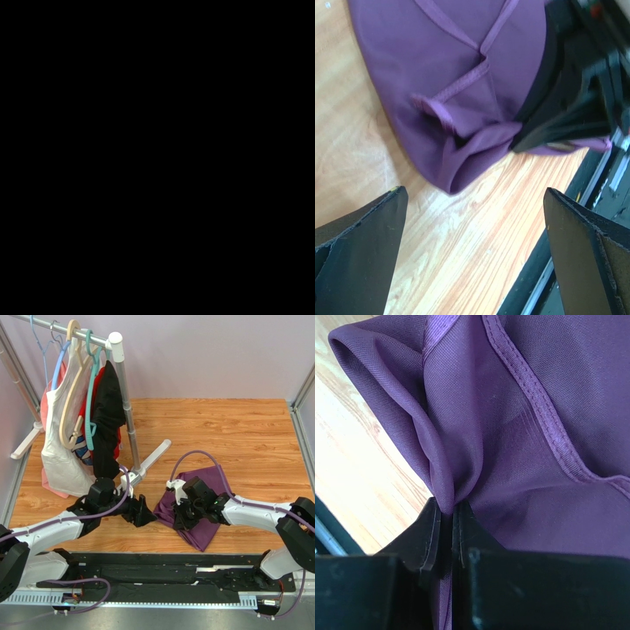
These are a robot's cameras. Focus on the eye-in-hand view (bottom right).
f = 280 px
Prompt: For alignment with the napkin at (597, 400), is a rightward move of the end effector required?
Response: Yep

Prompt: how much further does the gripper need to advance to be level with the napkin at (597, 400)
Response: Approximately 0.02 m.

